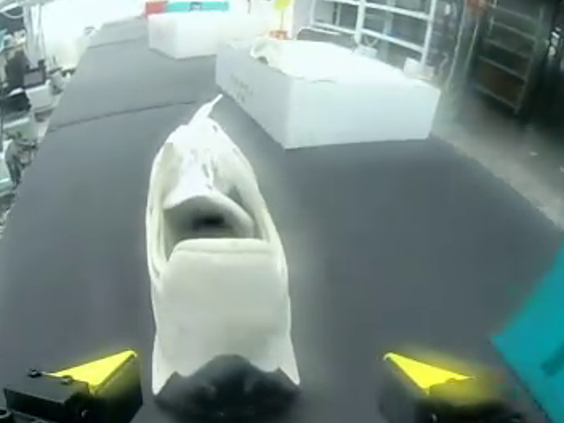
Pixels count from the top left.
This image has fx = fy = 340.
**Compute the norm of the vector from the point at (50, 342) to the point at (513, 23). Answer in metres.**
5.131

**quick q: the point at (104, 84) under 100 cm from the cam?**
yes

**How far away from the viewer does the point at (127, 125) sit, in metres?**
0.510

